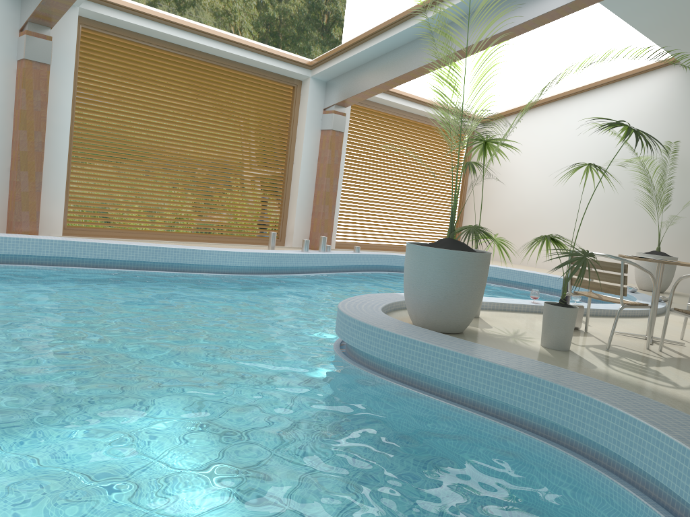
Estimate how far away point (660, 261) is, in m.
5.20
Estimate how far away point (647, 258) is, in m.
5.27
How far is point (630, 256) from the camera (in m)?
5.36
